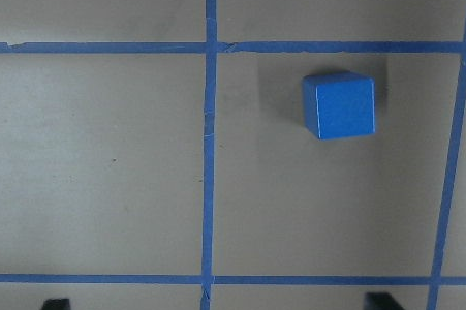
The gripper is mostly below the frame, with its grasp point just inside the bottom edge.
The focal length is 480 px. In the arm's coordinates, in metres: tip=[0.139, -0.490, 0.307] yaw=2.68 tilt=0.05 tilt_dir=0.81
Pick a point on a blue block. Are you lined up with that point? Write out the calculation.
Blue block: at (338, 99)
Going straight down, the gripper lands at: (196, 140)
Gap right in the picture ≈ 0.121 m
Gap up in the picture ≈ 0.042 m
Picture right, in the arm's axes = (cos(yaw), sin(yaw)) = (cos(2.68), sin(2.68)) = (-0.895, 0.445)
Picture up, in the arm's axes = (-sin(yaw), cos(yaw)) = (-0.445, -0.895)
Move = gap right × picture right + gap up × picture up = 0.121 × (-0.895, 0.445) + 0.042 × (-0.445, -0.895) = (-0.127, 0.016) m
Goal = tip + move = (0.139, -0.490) + (-0.127, 0.016) = (0.012, -0.474) m
Length of the move = √((-0.127)² + 0.016²) = 0.128 m
Lined up (within 0.02 m)? 0.128 ≥ 0.02, so no
